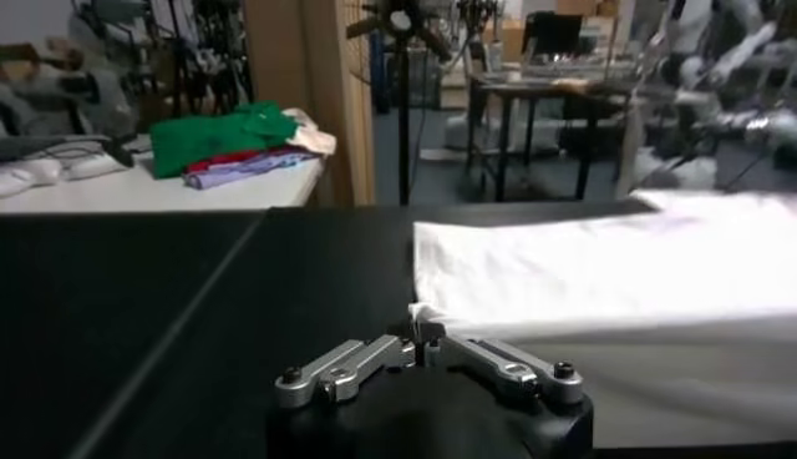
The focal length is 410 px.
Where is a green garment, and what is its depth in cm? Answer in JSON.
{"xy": [194, 137], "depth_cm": 81.5}
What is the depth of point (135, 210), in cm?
64.4
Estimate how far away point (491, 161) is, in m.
3.592
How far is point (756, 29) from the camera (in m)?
2.213
